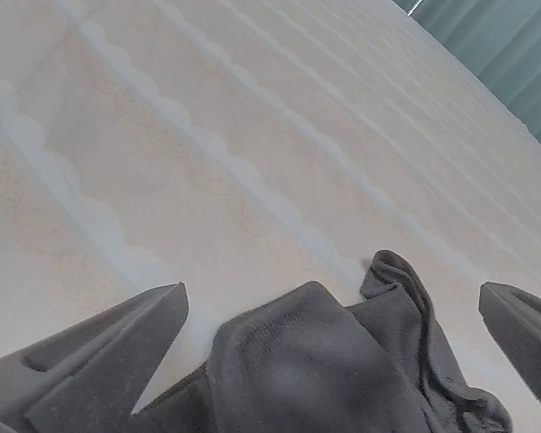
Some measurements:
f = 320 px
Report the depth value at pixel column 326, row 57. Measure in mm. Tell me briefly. Seen from the camera, pixel column 326, row 57 lies at a depth of 323mm.
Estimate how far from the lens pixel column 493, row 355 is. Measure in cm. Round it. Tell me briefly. Pixel column 493, row 355 sits 20cm from the camera.
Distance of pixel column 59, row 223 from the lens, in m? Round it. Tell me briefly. Pixel column 59, row 223 is at a depth of 0.13m.
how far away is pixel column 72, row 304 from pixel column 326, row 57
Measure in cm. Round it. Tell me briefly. As the crow flies, pixel column 326, row 57 to pixel column 72, row 304 is 32cm.
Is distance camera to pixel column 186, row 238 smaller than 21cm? yes
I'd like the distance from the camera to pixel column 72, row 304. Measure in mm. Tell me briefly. Pixel column 72, row 304 sits 117mm from the camera.
